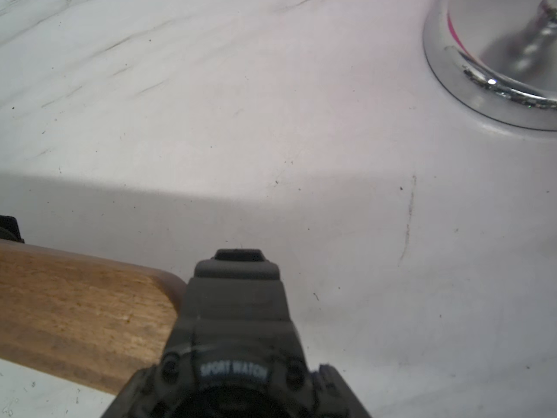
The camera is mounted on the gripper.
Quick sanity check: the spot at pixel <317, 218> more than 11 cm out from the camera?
yes

